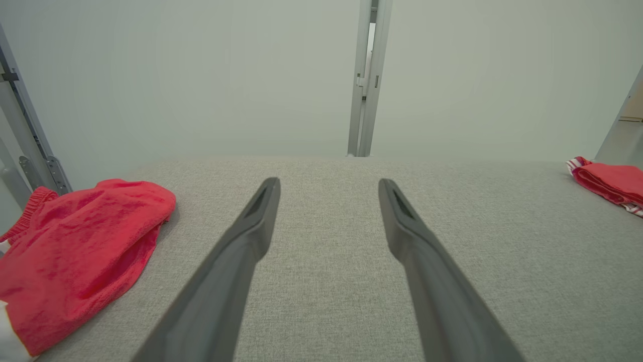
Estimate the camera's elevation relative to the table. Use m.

~0.218m.

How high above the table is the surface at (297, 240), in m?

~0.000m.

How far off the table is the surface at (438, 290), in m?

~0.160m.

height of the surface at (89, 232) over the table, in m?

~0.044m.

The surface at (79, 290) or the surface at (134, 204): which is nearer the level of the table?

The surface at (79, 290).

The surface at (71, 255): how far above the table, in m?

~0.037m.

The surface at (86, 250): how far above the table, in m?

~0.034m.

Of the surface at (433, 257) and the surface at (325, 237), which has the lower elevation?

The surface at (325, 237).

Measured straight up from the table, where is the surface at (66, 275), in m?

~0.032m.

